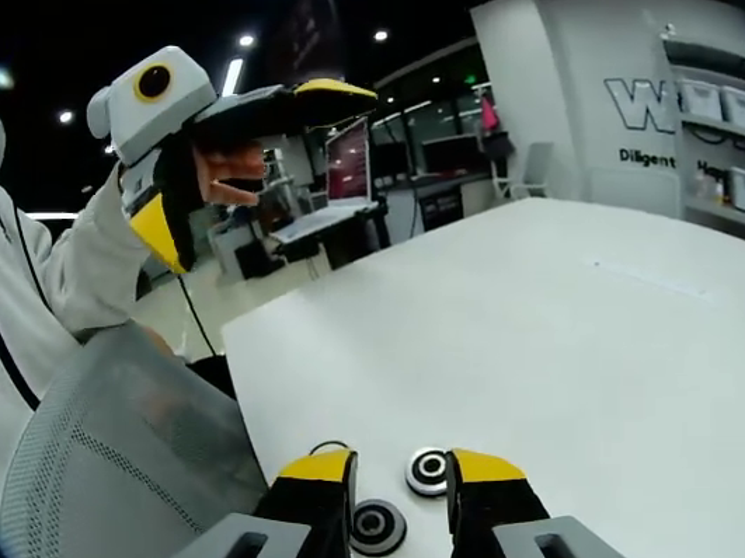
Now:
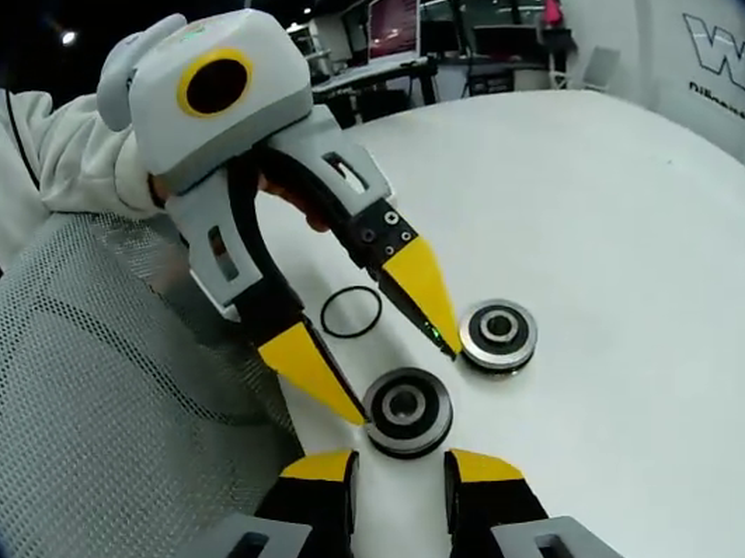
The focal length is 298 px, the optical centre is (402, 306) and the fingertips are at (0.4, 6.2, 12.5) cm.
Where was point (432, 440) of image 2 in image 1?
[393, 543]
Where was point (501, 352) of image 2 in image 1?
[437, 482]
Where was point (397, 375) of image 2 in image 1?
[365, 504]
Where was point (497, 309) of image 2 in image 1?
[432, 453]
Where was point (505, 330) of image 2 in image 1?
[436, 469]
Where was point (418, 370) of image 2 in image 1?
[380, 501]
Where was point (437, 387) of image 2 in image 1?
[393, 511]
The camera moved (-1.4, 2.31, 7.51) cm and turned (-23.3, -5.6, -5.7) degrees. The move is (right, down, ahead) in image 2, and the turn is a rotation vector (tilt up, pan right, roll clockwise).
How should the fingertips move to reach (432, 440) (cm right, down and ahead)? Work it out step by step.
In image 1: (393, 543)
Lens distortion: too large to triangulate
Depth by eye ≈ 12.1 cm
Right of the camera ≈ 1.3 cm
Down from the camera ≈ 5.9 cm
Offset = (right, down, depth) - fingertips = (1.3, 5.9, 12.1) - (0.4, 6.2, 12.5) = (0.9, -0.3, -0.4) cm
Between the fingers? yes
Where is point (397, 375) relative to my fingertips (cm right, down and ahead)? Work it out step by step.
In image 1: (365, 504)
Lens distortion: too large to triangulate
Depth by eye ≈ 13.9 cm
Right of the camera = (x - centre x) · depth / focal length = (397 - 402) · 13.9 / 298 = -0.2 cm
Down from the camera = (y - centre y) · depth / focal length = (375 - 306) · 13.9 / 298 = 3.2 cm
Offset = (right, down, depth) - fingertips = (-0.2, 3.2, 13.9) - (0.4, 6.2, 12.5) = (-0.6, -3.0, 1.4) cm
Between the fingers? no
